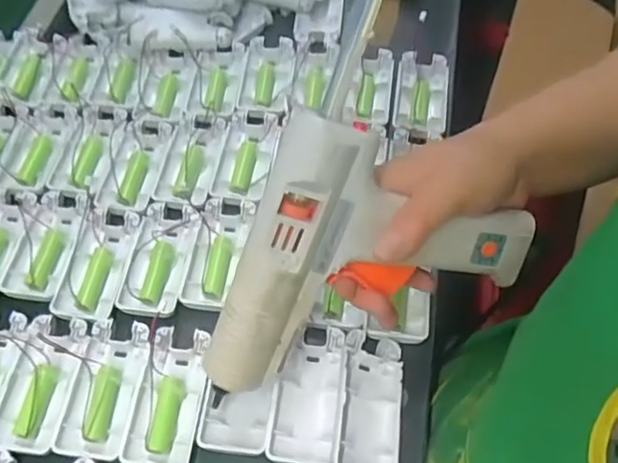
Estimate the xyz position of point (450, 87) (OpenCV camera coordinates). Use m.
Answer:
(0.134, -0.136, 0.574)

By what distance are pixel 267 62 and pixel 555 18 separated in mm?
399

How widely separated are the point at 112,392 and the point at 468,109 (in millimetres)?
1344

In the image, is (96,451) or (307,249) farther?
(96,451)

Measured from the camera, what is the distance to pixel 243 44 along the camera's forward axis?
589 mm

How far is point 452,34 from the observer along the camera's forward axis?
585 mm

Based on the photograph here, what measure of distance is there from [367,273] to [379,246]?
1.57 inches

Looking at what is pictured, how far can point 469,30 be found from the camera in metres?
1.49

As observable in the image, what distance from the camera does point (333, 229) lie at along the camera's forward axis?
0.33m

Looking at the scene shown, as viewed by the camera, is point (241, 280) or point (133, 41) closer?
point (241, 280)

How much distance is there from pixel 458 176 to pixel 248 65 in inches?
12.53

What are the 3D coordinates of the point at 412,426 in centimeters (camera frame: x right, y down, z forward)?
(6.9, 13.0, 39.0)

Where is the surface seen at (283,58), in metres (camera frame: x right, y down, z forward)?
(-0.024, -0.167, 0.583)

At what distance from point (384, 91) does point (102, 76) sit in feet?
0.86

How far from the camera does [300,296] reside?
34.5 centimetres

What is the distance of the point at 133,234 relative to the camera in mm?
468

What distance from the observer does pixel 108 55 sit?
23.20 inches

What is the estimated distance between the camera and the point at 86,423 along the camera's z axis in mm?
378

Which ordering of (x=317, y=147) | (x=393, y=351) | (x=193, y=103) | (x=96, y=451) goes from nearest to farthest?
1. (x=317, y=147)
2. (x=96, y=451)
3. (x=393, y=351)
4. (x=193, y=103)

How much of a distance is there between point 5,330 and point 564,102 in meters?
0.40

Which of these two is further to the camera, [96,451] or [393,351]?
[393,351]

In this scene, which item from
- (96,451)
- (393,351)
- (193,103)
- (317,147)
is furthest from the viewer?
(193,103)

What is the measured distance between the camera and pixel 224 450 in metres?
0.37
